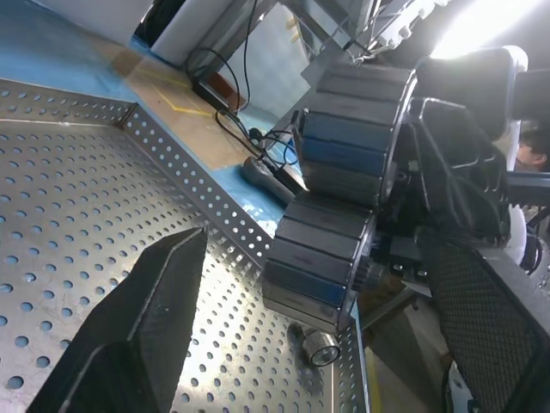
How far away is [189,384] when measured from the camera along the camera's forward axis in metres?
0.217

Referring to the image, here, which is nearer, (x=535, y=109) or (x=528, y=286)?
(x=528, y=286)

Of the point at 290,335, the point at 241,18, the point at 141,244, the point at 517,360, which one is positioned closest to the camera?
the point at 517,360

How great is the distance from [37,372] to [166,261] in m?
0.136

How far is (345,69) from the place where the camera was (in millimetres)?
114

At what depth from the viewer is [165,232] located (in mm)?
320

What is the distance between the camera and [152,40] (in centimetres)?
84.4

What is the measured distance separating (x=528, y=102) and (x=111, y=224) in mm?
283

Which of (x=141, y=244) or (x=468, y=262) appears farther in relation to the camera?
(x=141, y=244)

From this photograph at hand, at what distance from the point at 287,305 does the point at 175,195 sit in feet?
1.013

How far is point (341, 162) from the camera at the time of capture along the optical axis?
10.5cm

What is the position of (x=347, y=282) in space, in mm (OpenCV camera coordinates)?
(22, 22, 100)

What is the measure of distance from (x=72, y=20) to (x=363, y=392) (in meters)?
0.716

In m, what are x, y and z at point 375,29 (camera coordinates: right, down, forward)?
(0.276, -0.485, 0.899)

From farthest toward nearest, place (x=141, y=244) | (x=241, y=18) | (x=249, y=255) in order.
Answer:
(x=241, y=18), (x=249, y=255), (x=141, y=244)

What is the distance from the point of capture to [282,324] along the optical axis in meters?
0.356

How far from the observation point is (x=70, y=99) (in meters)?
0.320

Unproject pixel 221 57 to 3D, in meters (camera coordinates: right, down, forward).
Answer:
(-0.151, -0.433, 0.955)

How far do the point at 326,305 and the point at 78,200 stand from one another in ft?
0.775

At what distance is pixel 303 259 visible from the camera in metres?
0.105

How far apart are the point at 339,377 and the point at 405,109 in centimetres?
31.7

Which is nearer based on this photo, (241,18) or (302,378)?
(302,378)

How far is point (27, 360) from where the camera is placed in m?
0.156
